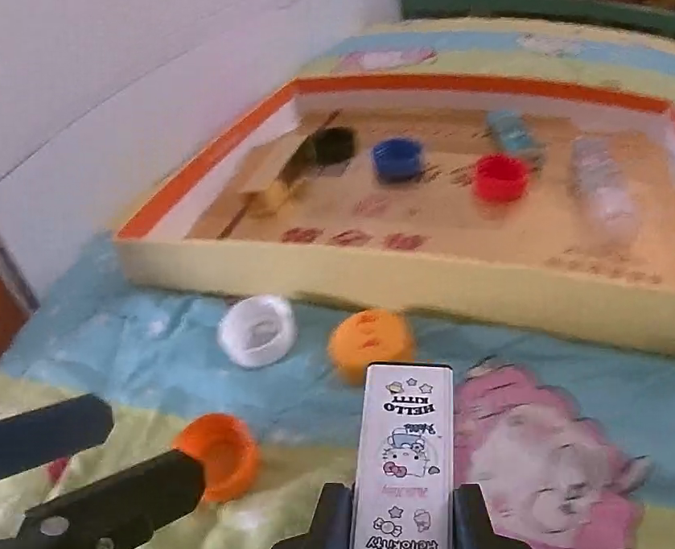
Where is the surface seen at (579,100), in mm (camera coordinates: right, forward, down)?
(167, 314, -134)

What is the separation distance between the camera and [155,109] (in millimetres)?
378

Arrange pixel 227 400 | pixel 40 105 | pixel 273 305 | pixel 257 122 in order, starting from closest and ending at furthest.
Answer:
1. pixel 227 400
2. pixel 273 305
3. pixel 40 105
4. pixel 257 122

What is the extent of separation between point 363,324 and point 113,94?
0.283 metres

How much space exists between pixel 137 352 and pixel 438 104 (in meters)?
0.275

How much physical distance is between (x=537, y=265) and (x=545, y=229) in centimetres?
2.9

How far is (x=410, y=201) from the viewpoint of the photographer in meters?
0.263

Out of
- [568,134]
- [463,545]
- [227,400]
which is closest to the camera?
[463,545]

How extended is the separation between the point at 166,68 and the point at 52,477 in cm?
33.3

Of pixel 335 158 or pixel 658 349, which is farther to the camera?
pixel 335 158

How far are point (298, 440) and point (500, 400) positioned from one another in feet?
0.236

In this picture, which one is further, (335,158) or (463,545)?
(335,158)

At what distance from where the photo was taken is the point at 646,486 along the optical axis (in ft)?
0.406

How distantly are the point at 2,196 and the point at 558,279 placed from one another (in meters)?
0.308

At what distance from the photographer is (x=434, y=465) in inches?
4.44

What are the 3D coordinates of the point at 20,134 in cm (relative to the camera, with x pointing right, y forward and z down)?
(-20.4, 26.5, -9.9)

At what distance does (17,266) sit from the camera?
10.81 inches

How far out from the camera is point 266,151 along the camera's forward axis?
0.345m

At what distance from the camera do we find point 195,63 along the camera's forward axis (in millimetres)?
414

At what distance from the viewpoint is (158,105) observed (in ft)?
1.247

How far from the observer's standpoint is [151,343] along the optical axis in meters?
0.220

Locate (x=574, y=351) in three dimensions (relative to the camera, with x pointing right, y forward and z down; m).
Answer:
(0.089, 0.170, 0.027)

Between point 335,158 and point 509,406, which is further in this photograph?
point 335,158
